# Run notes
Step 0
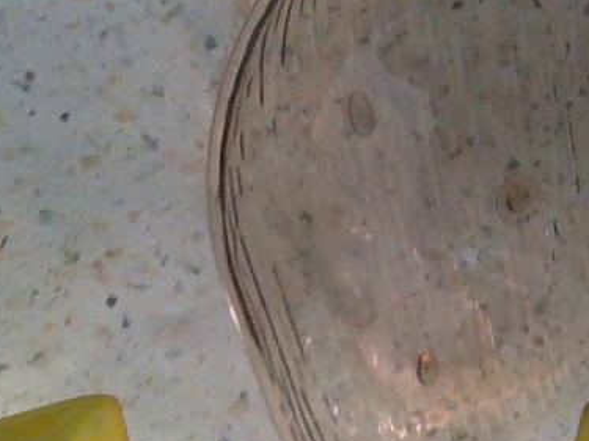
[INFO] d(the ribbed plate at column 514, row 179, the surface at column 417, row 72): 3.6 cm.
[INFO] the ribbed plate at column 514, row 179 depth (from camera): 13.9 cm.
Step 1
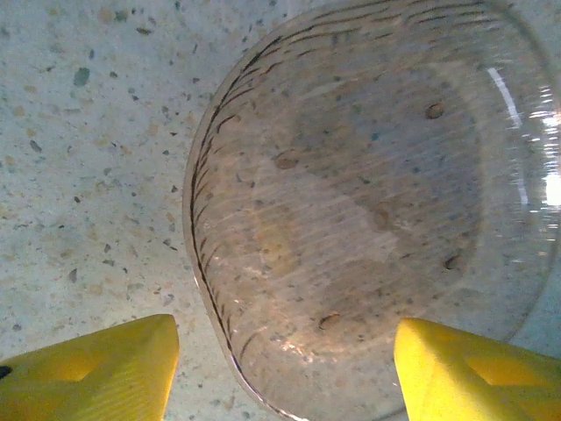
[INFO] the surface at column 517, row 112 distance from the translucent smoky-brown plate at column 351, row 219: 9.1 cm.
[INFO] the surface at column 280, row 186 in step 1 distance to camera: 11.6 cm.
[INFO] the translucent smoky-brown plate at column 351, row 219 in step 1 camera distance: 12.8 cm.
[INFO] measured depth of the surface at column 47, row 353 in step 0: 11.7 cm.
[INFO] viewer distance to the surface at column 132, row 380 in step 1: 6.9 cm.
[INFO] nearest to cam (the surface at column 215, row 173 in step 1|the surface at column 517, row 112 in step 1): The surface at column 215, row 173 in step 1.
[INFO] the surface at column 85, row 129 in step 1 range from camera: 9.4 cm.
